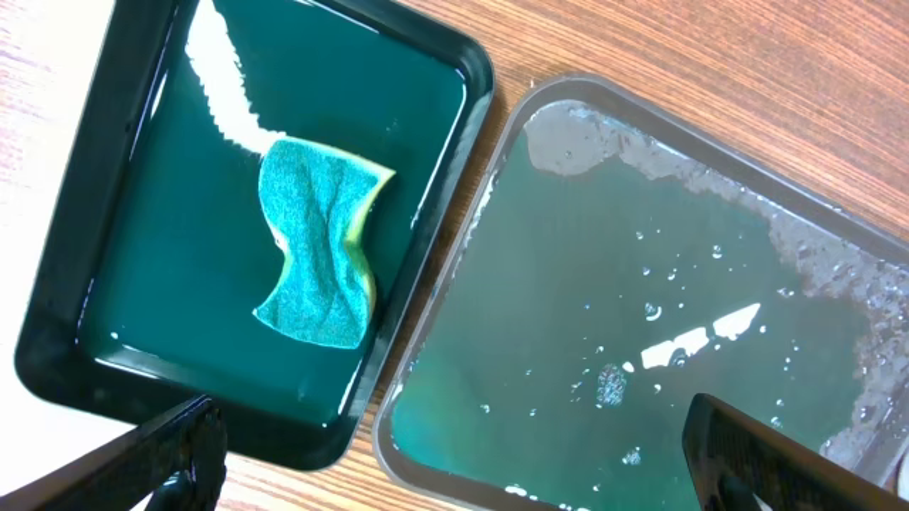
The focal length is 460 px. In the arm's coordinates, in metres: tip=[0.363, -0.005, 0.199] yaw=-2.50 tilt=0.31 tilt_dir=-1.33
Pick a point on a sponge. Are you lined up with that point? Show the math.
Sponge: pixel (320, 183)
Going straight down, the gripper lands at: (412, 258)
Error right in the image: about -0.050 m
Error up in the image: about 0.046 m
Image right, in the arm's axes = (cos(yaw), sin(yaw)) = (cos(-2.50), sin(-2.50)) = (-0.801, -0.598)
Image up, in the arm's axes = (-sin(yaw), cos(yaw)) = (0.598, -0.801)
Move = error right * image right + error up * image up = -0.050 * (-0.801, -0.598) + 0.046 * (0.598, -0.801) = (0.068, -0.007) m
Goal = tip + move = (0.363, -0.005) + (0.068, -0.007) = (0.431, -0.012) m
Distance to move = sqrt(0.068^2 + (-0.007)^2) = 0.068 m
Lined up (within 0.02 m)? 0.068 >= 0.02, so no
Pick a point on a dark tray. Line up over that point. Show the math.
Dark tray: pixel (367, 80)
Going straight down, the gripper lands at: (412, 258)
Error right in the image: about -0.026 m
Error up in the image: about 0.108 m
Image right, in the arm's axes = (cos(yaw), sin(yaw)) = (cos(-2.50), sin(-2.50)) = (-0.801, -0.598)
Image up, in the arm's axes = (-sin(yaw), cos(yaw)) = (0.598, -0.801)
Move = error right * image right + error up * image up = -0.026 * (-0.801, -0.598) + 0.108 * (0.598, -0.801) = (0.085, -0.071) m
Goal = tip + move = (0.363, -0.005) + (0.085, -0.071) = (0.448, -0.076) m
Distance to move = sqrt(0.085^2 + (-0.071)^2) = 0.111 m
Lined up before the move (within 0.02 m)? 0.111 >= 0.02, so no
